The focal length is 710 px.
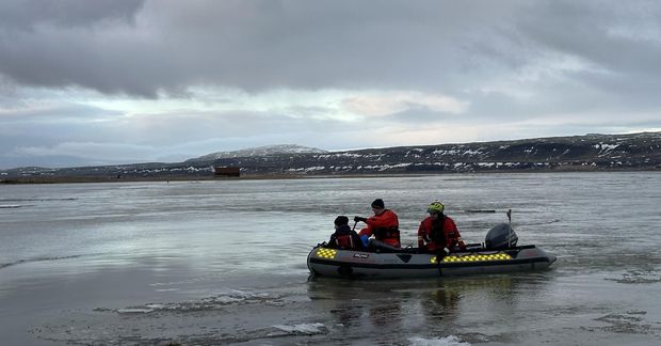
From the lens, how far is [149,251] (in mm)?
20859

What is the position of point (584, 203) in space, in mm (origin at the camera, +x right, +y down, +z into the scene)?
(14493, 1732, 40594)

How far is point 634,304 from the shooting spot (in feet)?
39.8

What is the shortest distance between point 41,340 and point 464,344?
6.02 m

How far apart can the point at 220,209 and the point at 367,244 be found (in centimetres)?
2554

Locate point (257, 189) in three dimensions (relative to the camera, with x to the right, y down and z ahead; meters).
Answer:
(-7.89, 1.79, 76.94)

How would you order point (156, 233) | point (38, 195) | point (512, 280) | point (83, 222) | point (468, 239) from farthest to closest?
1. point (38, 195)
2. point (83, 222)
3. point (156, 233)
4. point (468, 239)
5. point (512, 280)

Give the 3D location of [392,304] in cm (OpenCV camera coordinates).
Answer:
(110, 233, 1259)

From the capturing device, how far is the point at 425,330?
10.5 metres

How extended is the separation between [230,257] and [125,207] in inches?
1080

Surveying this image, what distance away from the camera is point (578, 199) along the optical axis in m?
45.5

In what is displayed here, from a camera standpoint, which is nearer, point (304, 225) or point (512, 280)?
point (512, 280)

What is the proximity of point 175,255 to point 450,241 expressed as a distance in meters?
8.12

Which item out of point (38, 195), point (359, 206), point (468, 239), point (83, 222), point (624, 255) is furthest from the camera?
point (38, 195)

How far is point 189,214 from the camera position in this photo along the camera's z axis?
37.3 m

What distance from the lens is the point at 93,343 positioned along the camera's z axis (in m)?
10.0

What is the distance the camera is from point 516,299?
42.5 ft

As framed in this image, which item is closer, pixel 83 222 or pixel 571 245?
pixel 571 245

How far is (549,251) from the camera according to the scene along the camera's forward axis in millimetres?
19516

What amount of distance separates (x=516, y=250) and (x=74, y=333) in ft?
32.1

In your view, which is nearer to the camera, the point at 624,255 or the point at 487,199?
the point at 624,255

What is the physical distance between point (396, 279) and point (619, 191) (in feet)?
147

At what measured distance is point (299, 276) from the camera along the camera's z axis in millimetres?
16031
